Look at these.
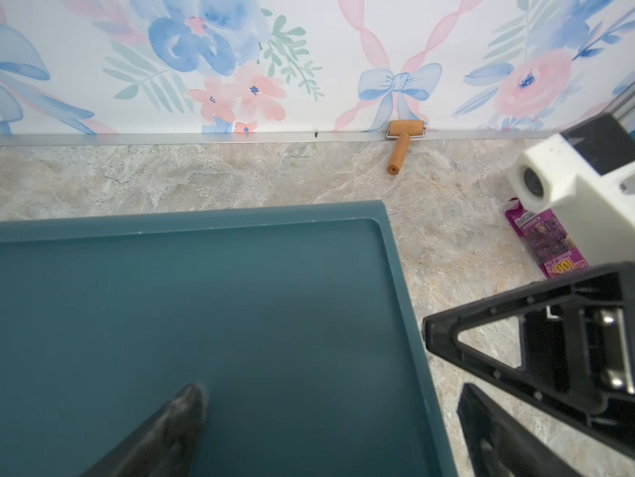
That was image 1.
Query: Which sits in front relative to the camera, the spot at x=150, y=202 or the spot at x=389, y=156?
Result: That would be the spot at x=150, y=202.
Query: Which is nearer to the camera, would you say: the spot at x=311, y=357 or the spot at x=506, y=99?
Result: Pretty sure it's the spot at x=311, y=357.
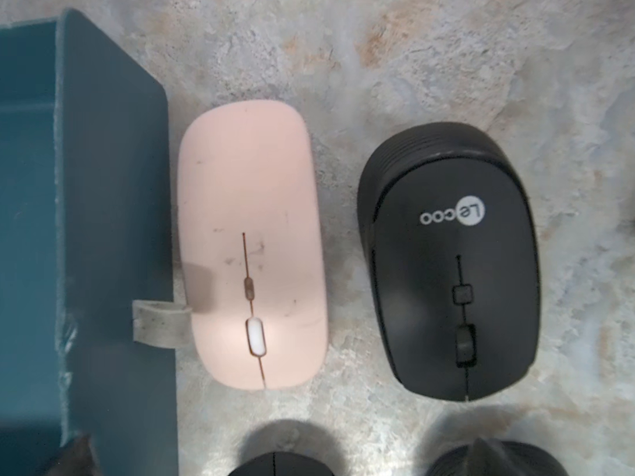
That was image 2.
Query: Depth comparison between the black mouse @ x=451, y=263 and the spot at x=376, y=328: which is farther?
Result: The farther one is the spot at x=376, y=328.
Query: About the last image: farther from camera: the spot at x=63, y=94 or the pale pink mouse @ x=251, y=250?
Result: The pale pink mouse @ x=251, y=250 is the more distant one.
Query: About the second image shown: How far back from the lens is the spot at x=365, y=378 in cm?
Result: Around 17 cm.
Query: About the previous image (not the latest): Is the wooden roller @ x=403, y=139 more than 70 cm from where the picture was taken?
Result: No
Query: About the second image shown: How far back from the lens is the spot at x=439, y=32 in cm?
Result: Roughly 17 cm.
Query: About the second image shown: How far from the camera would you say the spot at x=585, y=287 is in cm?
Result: Maybe 16 cm.
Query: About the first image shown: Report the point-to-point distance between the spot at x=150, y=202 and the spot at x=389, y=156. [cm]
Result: Around 38 cm, point to point.
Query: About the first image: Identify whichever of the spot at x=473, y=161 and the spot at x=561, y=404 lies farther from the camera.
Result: It would be the spot at x=473, y=161.
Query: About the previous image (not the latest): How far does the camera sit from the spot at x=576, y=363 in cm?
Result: 11 cm from the camera.
